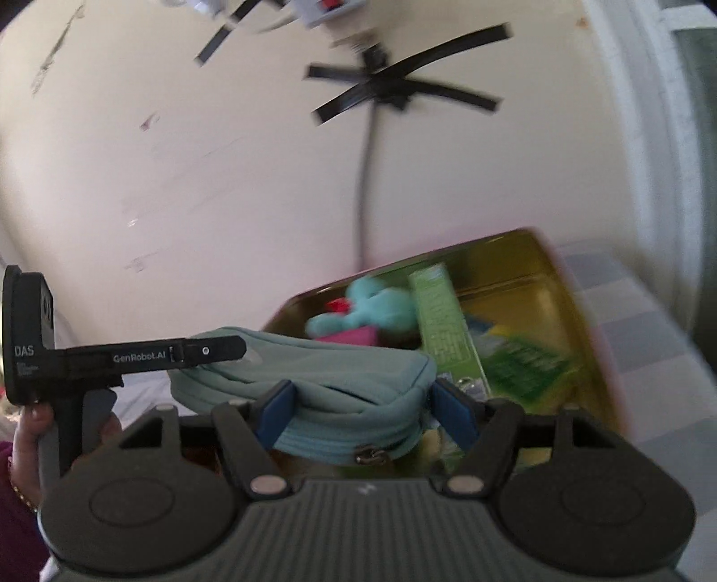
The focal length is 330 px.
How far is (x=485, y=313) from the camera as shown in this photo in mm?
319

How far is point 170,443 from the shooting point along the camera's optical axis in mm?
65

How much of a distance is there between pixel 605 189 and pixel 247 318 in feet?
1.76

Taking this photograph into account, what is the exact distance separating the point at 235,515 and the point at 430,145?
1.169ft

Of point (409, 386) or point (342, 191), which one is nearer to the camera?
point (409, 386)

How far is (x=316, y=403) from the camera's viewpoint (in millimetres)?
129

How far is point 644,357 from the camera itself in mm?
182

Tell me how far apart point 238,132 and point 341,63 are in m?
0.15

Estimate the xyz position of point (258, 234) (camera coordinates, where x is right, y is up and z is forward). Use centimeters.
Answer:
(-14.5, 10.4, 42.7)

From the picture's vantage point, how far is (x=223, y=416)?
0.08m

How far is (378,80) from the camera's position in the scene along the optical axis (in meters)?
0.28

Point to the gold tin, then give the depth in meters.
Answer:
[537,304], 0.293 meters

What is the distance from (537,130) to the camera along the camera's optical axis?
279 mm

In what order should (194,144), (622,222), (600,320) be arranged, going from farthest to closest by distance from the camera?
1. (194,144)
2. (622,222)
3. (600,320)

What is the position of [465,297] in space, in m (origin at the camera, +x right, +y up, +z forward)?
(0.106, 0.016, 0.349)

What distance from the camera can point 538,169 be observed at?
30.2 centimetres

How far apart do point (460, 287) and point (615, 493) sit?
31.4 cm

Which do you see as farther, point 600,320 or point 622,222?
point 622,222
